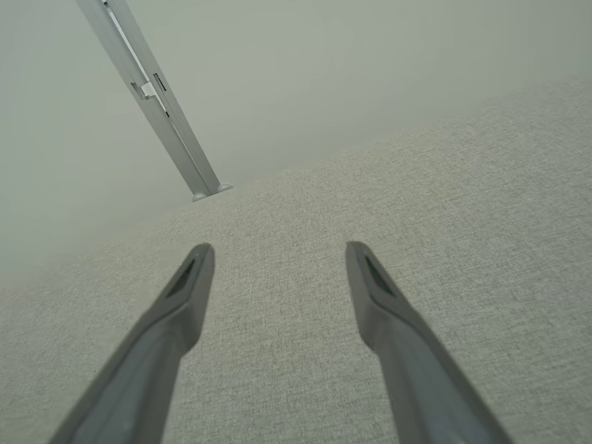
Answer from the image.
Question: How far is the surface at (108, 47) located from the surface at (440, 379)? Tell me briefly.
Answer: The distance is about 0.721m.

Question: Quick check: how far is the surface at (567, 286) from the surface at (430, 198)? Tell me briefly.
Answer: Somewhere around 0.113m.

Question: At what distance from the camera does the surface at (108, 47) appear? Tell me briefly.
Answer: Close to 0.574m.

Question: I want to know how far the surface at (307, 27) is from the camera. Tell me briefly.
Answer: I'd say 0.593m.

